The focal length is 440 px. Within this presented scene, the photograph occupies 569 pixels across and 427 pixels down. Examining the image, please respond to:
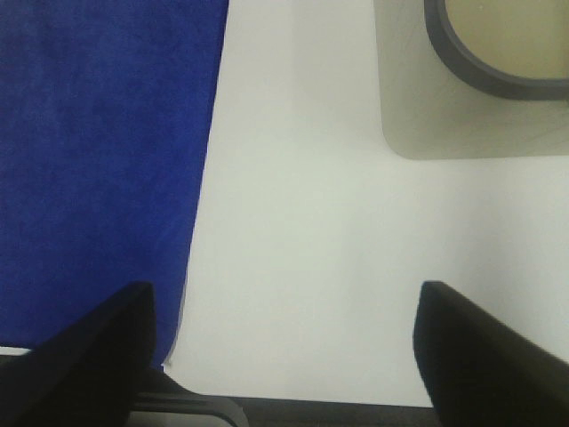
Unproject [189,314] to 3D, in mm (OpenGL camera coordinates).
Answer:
(-86, -106, -406)

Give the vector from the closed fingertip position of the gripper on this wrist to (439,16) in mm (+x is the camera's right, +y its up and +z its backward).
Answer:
(84, 130, -124)

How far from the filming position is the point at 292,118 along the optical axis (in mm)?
430

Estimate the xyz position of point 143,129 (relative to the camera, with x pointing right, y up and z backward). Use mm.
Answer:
(-136, 66, -429)

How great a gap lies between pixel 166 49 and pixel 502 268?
380 millimetres

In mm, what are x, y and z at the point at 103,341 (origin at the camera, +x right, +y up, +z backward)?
(-36, -28, -89)

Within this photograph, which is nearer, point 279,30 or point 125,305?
point 125,305

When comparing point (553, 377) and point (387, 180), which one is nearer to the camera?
point (553, 377)

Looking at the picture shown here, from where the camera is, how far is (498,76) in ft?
0.73

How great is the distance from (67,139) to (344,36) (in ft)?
0.94

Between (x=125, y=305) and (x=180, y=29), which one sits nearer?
(x=125, y=305)

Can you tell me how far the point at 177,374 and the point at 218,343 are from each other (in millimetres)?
44

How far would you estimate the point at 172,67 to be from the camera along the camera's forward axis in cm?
43.7

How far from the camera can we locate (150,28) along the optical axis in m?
0.44

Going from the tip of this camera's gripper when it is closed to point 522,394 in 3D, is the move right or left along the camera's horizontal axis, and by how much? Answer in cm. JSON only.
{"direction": "right", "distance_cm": 3.8}

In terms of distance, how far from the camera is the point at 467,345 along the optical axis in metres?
0.09

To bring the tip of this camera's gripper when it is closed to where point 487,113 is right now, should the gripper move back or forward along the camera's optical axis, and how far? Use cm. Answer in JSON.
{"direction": "forward", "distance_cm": 15.2}

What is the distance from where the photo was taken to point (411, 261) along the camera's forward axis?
0.41m

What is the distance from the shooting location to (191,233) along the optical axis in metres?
0.42

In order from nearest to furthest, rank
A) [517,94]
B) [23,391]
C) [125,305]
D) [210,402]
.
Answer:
1. [23,391]
2. [125,305]
3. [517,94]
4. [210,402]

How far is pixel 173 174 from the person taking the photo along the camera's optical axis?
42.3cm

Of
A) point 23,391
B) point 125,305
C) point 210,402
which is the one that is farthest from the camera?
point 210,402

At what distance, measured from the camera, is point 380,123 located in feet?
1.41

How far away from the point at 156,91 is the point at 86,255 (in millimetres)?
169

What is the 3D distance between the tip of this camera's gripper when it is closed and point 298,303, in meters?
0.29

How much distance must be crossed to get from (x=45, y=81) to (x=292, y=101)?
0.24 m

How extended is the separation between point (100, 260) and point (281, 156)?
0.19 meters
